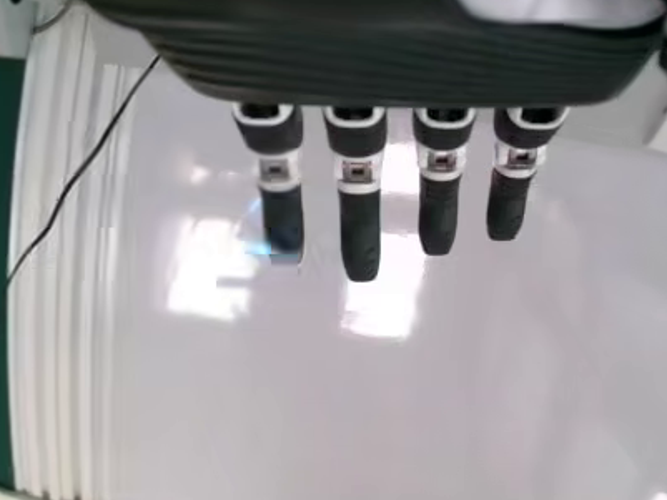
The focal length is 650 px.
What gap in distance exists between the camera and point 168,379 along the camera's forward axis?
537mm

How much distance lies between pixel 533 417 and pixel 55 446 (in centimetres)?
43.3

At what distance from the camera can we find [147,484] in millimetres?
559

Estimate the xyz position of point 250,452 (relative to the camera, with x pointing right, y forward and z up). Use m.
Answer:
(-0.074, 0.541, -0.174)

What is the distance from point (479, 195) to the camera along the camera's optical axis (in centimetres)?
50.6

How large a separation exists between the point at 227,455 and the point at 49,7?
1.345 feet

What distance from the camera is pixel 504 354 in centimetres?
50.2

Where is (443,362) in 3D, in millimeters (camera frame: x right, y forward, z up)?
(87, 508, -91)

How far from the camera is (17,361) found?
1.814ft

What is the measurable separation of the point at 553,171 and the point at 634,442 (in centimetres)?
24.9

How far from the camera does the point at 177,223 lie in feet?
1.678

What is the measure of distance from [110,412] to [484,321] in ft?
1.097

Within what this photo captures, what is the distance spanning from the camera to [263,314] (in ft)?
1.696

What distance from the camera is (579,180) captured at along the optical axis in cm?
47.0

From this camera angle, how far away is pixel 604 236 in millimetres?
476

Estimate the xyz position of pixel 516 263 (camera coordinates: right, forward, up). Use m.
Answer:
(0.141, 0.487, -0.011)

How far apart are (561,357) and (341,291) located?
18.6 cm

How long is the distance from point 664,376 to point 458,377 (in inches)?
7.02
